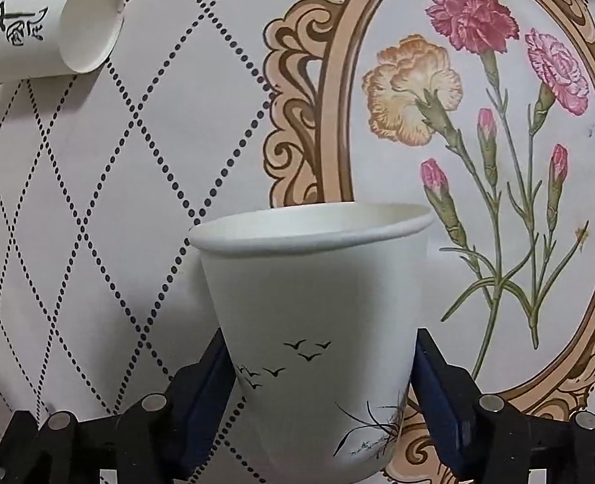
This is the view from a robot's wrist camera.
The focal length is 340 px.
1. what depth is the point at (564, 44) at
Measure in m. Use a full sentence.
The point at (564, 44) has a depth from the camera of 0.120 m.
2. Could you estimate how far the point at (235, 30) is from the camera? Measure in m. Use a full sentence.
The point at (235, 30) lies at roughly 0.139 m from the camera.
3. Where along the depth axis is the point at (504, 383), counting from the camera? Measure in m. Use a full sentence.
Measured from the camera, the point at (504, 383) is 0.136 m away.
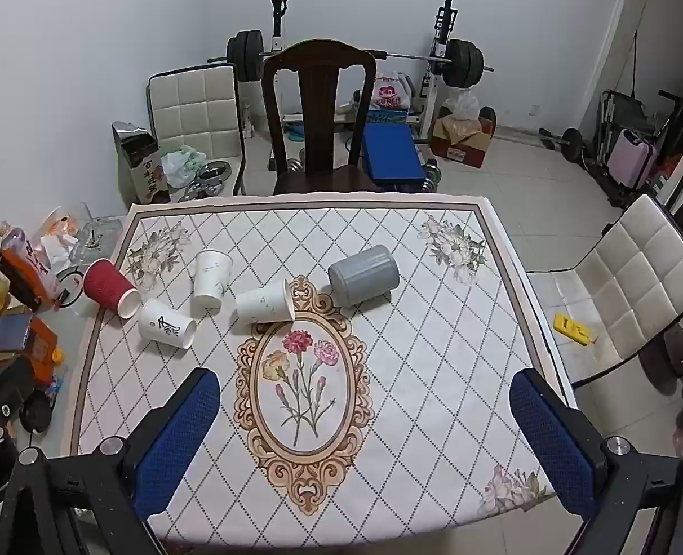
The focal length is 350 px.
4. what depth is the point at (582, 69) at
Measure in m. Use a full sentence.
The point at (582, 69) has a depth from the camera of 1.991 m.
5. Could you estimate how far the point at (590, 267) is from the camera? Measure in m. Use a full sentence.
The point at (590, 267) lies at roughly 1.000 m from the camera.
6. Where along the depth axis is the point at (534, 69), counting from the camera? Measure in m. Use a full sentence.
Measured from the camera, the point at (534, 69) is 2.058 m away.
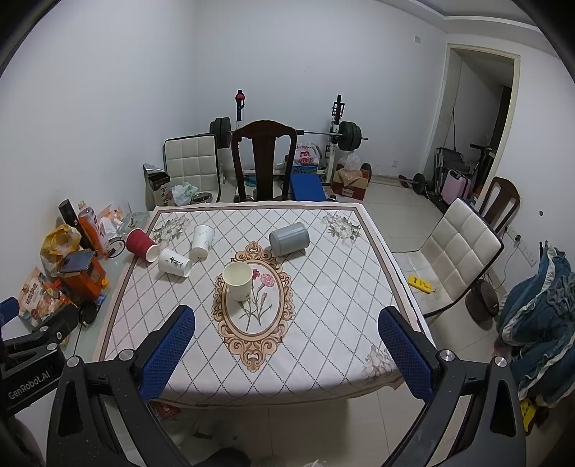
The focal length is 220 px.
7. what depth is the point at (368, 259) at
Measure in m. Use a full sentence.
The point at (368, 259) has a depth from the camera of 0.702 m.
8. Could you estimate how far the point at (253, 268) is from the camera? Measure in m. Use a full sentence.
The point at (253, 268) lies at roughly 0.654 m from the camera.
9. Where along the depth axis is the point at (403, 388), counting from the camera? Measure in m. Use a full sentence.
Measured from the camera, the point at (403, 388) is 0.946 m away.
